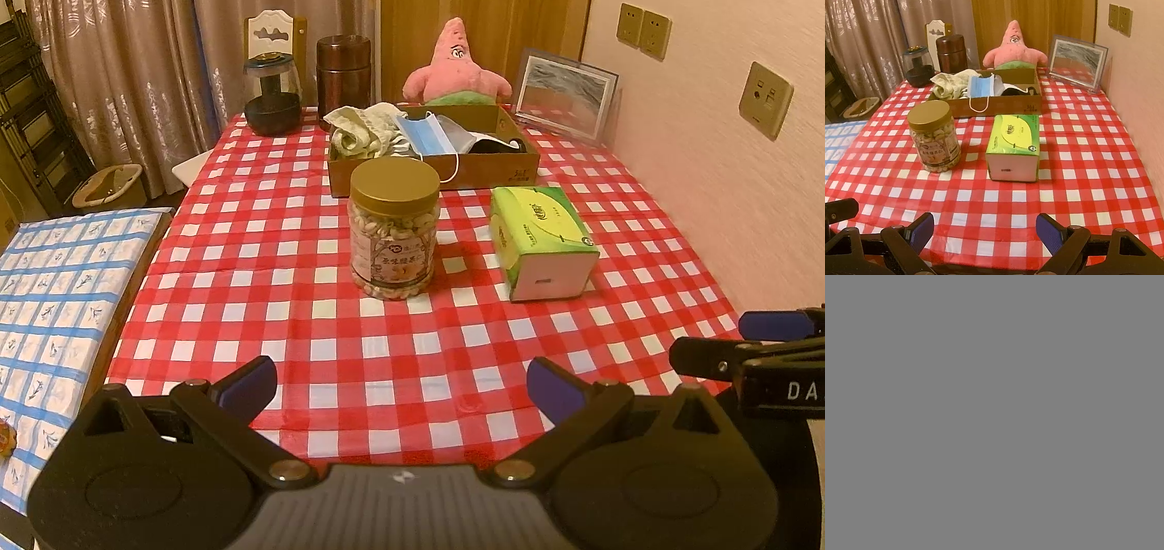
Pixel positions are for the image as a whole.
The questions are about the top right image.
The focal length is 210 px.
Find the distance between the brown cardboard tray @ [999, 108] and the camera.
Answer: 58.6 cm
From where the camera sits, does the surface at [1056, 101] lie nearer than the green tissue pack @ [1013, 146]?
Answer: No
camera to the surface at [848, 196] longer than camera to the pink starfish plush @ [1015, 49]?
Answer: No
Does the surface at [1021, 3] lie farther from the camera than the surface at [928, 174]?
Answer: Yes
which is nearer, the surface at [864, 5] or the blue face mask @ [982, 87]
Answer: The blue face mask @ [982, 87]
